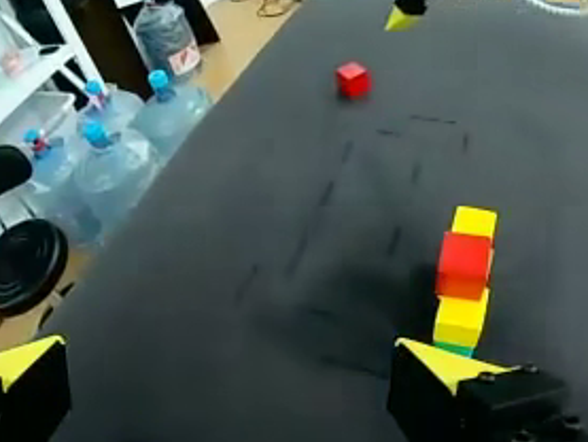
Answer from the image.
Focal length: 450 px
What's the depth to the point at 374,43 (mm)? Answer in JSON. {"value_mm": 637}
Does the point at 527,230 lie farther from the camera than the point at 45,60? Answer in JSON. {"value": false}
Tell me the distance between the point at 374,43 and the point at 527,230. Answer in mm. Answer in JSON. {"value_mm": 387}
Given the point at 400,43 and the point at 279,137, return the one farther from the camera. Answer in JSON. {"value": "point at 400,43"}
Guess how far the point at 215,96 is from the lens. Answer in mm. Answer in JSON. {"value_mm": 1948}
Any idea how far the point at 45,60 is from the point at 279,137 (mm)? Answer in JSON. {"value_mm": 1251}
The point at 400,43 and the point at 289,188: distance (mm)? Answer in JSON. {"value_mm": 317}
